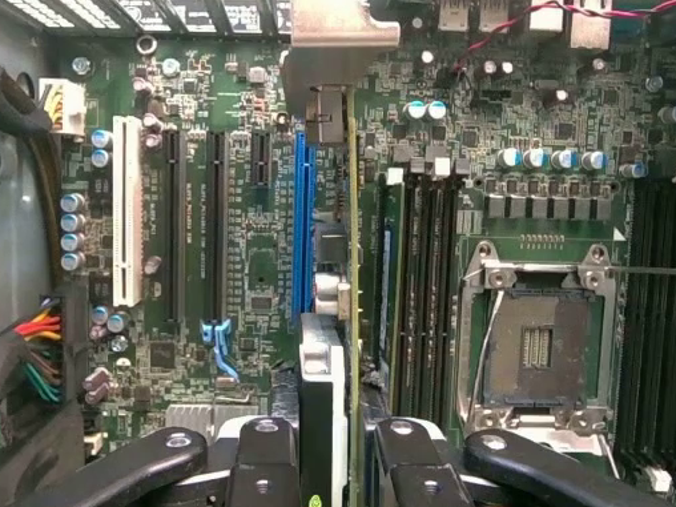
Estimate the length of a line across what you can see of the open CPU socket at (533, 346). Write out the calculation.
Real size ~ 7.8 cm
Edge pixels: (458, 344), (613, 350)
Size in pixels = sqrt((613 - 458)**2 + (350 - 344)**2) = 155 px
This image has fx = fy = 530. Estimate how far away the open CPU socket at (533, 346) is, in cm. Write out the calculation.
Distance = focal length * real size / size in pixels = 530 * 7.8 / 155 = 26.7 cm
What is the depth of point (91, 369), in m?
0.253
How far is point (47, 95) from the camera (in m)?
0.219
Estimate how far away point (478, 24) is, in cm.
23.5
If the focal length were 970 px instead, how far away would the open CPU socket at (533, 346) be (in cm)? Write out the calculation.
Distance = focal length * real size / size in pixels = 970 * 7.8 / 155 = 48.8 cm
